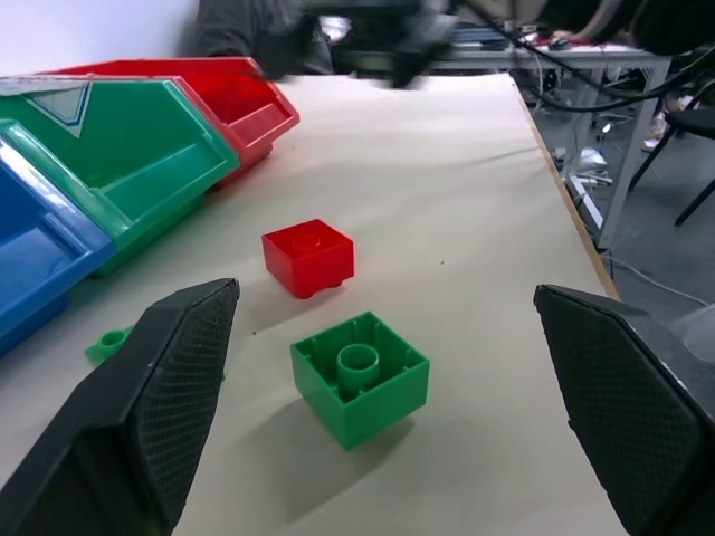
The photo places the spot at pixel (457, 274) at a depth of 21.2 centimeters.
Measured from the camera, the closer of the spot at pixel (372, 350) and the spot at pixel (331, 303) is the spot at pixel (372, 350).
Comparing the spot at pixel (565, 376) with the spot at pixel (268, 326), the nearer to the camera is the spot at pixel (565, 376).
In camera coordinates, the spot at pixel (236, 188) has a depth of 32.4 centimeters.
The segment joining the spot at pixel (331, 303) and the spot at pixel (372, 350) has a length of 6.5 centimeters.
